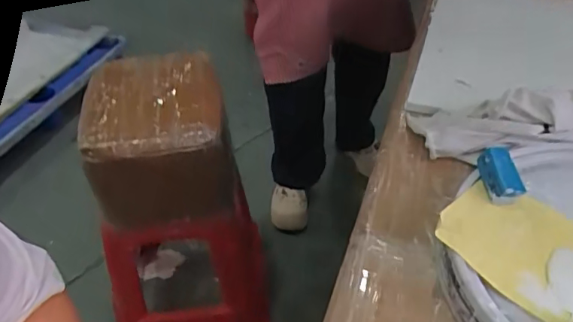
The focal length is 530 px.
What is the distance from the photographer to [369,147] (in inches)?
66.36

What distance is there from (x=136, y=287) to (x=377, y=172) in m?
0.765

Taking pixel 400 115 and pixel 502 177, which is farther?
pixel 400 115

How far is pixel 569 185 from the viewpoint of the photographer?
535 mm

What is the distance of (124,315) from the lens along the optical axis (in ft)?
3.811

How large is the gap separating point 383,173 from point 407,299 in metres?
0.156

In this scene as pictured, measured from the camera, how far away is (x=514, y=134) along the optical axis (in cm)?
55.9

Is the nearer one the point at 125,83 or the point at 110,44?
the point at 125,83

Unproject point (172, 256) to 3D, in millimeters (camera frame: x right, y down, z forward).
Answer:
(-323, 270, 1493)

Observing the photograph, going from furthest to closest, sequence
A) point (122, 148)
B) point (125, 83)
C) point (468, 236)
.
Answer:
point (125, 83)
point (122, 148)
point (468, 236)

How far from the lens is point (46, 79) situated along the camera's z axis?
79.95 inches

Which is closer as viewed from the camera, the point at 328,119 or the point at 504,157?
the point at 504,157

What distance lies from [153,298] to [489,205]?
1.234 metres

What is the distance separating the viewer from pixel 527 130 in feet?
1.826

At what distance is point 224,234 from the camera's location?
1.116 meters

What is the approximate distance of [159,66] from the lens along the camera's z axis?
108.8 centimetres

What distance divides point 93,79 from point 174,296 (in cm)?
70.5

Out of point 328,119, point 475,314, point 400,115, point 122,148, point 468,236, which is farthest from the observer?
point 328,119

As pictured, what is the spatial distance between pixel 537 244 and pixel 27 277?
0.407 metres

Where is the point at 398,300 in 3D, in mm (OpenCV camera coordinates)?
(99, 123, 466)

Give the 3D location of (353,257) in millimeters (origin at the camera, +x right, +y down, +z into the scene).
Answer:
(63, 91, 496)

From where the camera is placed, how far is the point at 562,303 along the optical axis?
418 mm

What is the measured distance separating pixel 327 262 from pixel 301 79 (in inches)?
20.50
